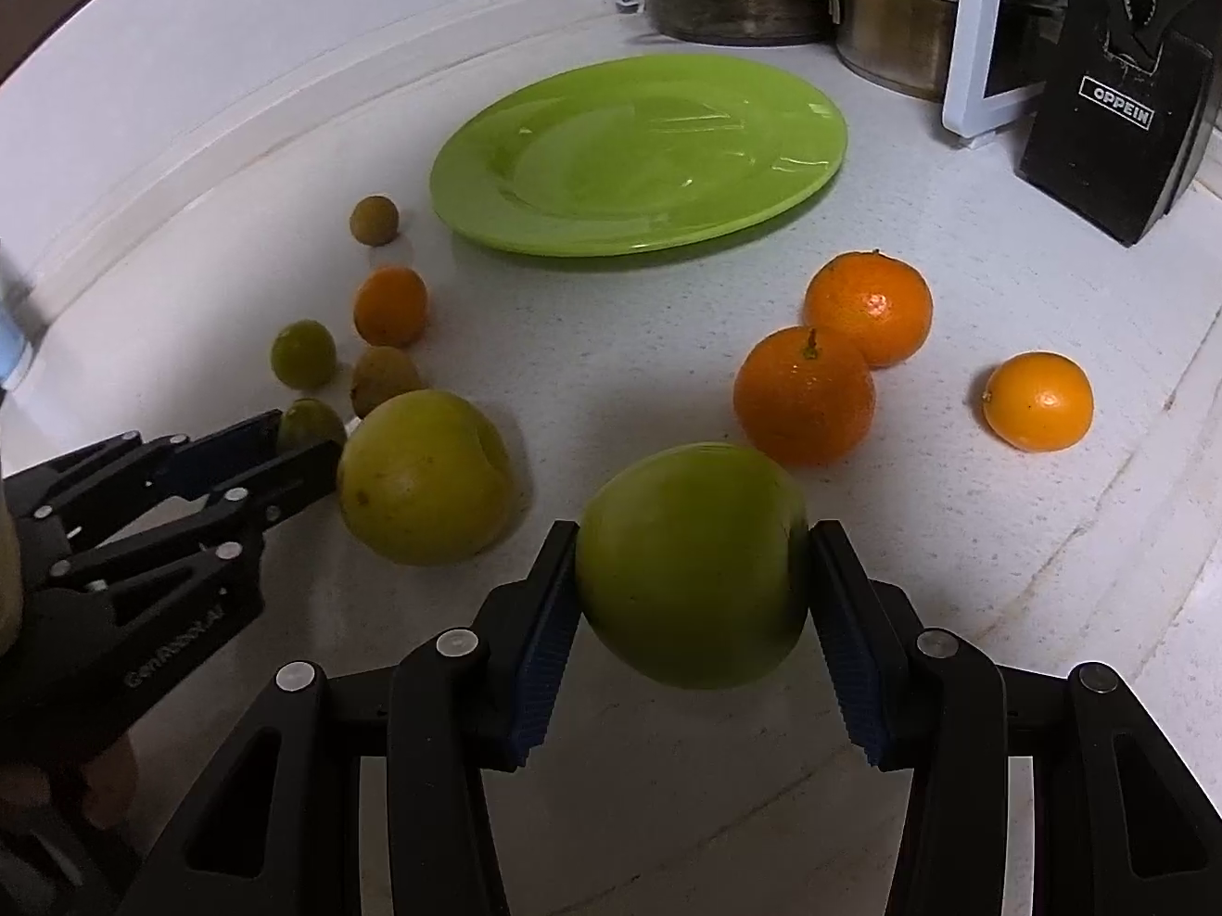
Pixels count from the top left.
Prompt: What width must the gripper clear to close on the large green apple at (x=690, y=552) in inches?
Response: Roughly 1.6 inches

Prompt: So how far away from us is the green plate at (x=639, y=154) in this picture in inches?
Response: Roughly 11.3 inches

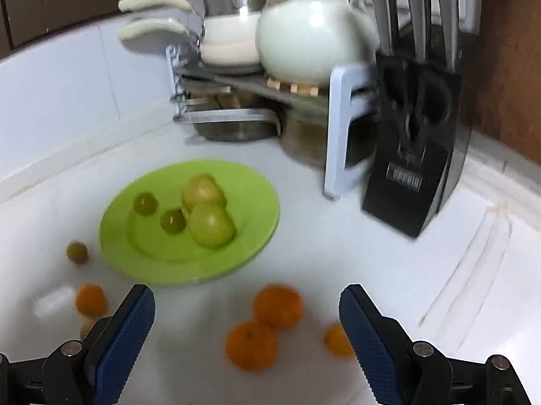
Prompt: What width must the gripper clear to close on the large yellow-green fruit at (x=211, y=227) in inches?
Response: Roughly 1.8 inches

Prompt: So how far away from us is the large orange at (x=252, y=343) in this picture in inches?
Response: Roughly 8.0 inches

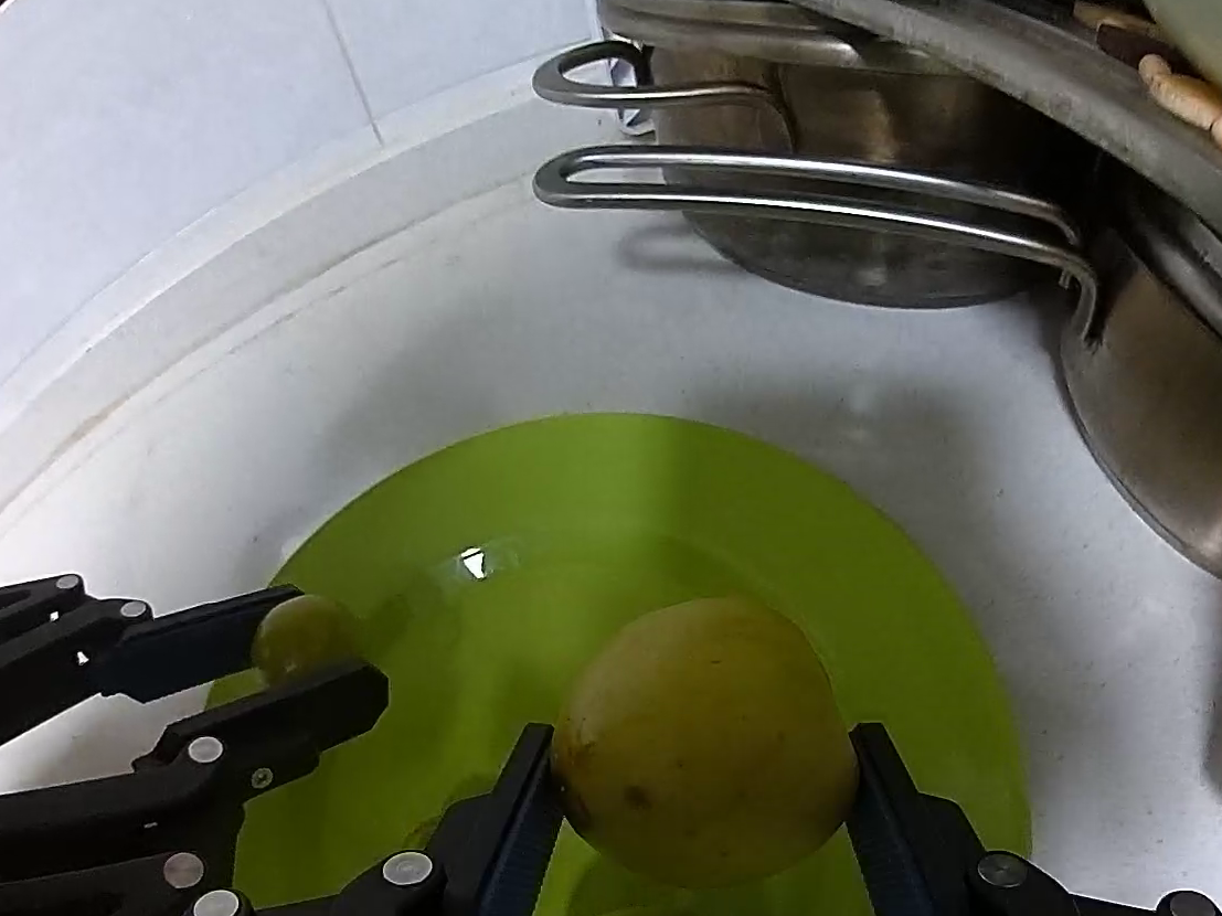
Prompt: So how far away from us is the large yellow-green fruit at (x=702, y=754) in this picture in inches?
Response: Roughly 3.6 inches

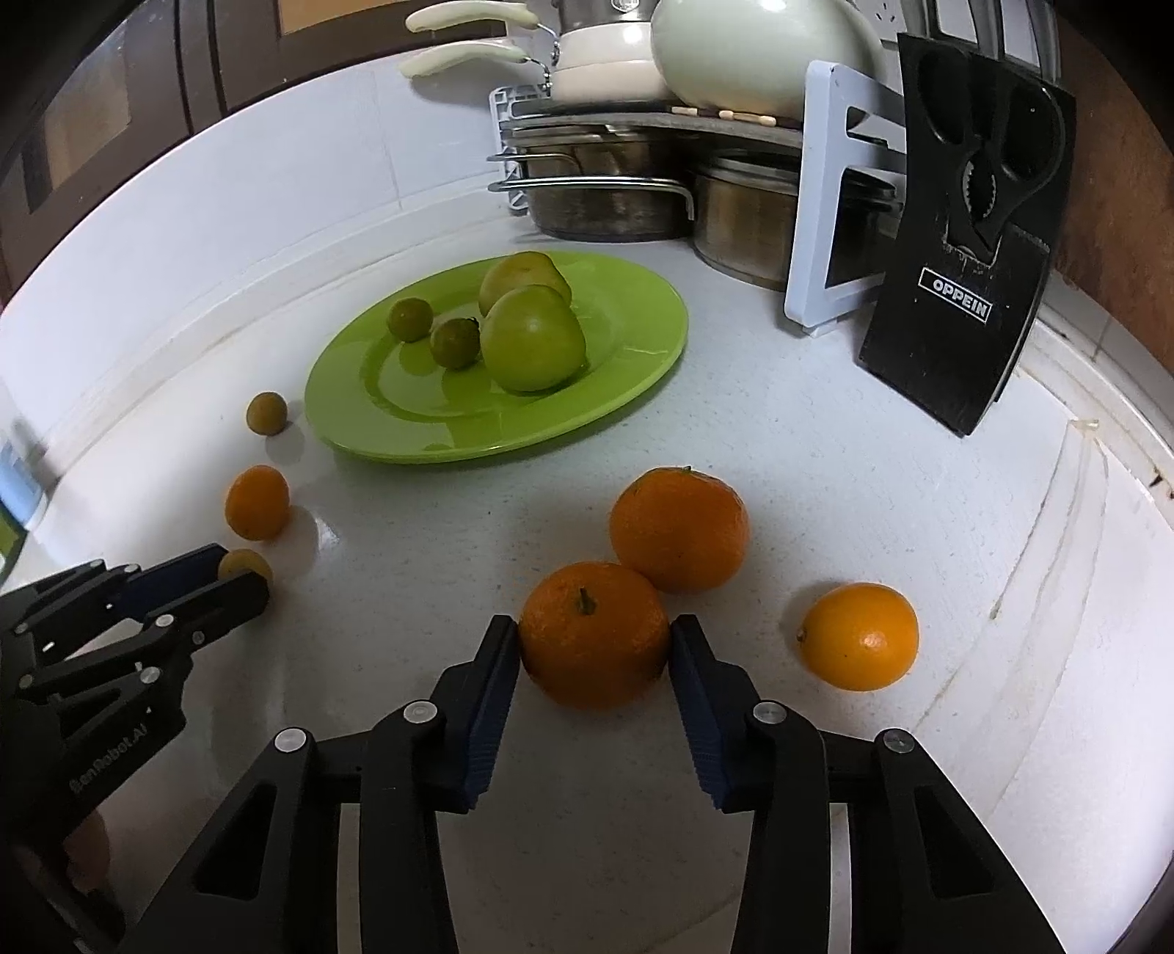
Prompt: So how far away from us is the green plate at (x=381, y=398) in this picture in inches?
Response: Roughly 8.5 inches

